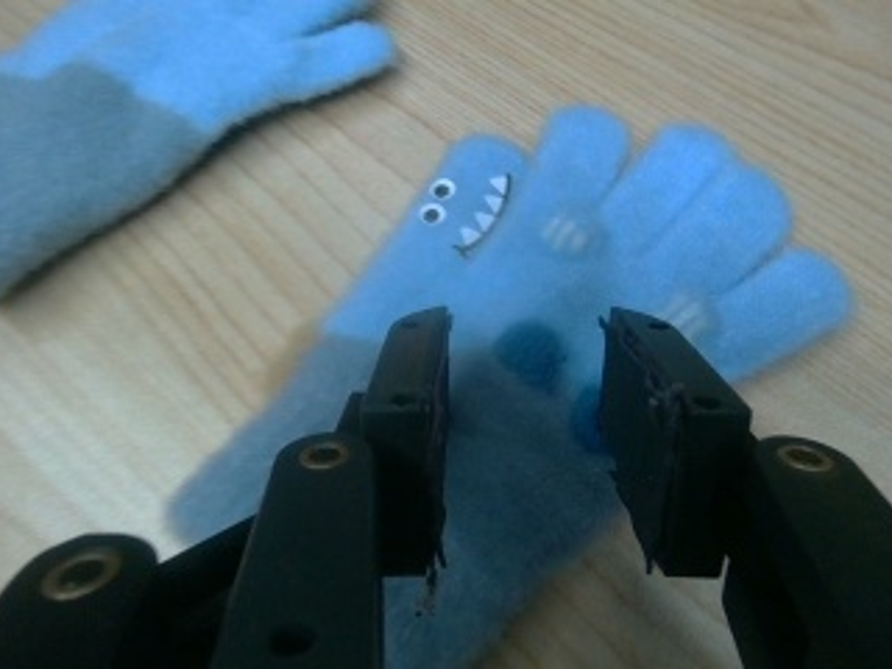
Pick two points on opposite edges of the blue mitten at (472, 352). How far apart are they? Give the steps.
Real size ≈ 7.3 cm
Opposite edges: (382, 254), (616, 509)
Size in pixels = √((616 − 382)² + (509 − 254)²) = 346 px
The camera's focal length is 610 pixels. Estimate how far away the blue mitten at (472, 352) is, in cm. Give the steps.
Depth = focal length × real size / size in pixels = 610 × 7.3 / 346 = 12.9 cm
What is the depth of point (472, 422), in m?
0.120
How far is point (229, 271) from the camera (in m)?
0.138
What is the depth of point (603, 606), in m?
0.107
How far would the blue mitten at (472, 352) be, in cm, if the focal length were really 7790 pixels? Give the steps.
Depth = focal length × real size / size in pixels = 7790 × 7.3 / 346 = 164.4 cm
